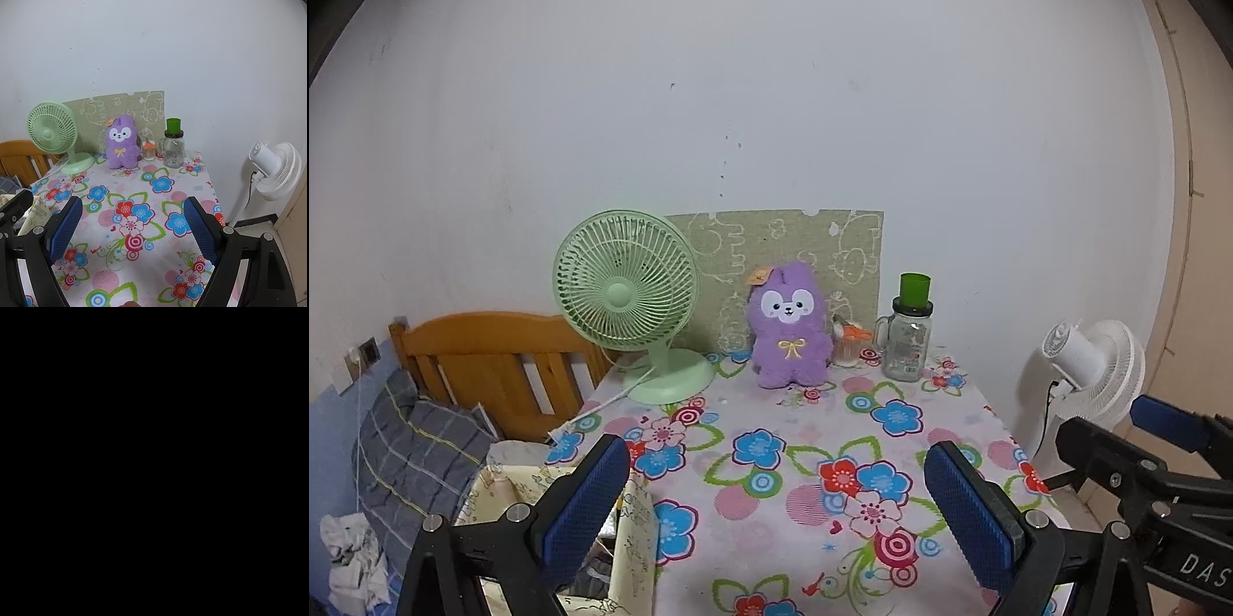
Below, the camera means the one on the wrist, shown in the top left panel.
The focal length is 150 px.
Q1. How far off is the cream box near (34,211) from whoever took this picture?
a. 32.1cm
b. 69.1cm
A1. a

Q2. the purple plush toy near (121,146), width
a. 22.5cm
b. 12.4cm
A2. b

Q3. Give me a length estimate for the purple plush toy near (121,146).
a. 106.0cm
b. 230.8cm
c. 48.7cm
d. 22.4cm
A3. d

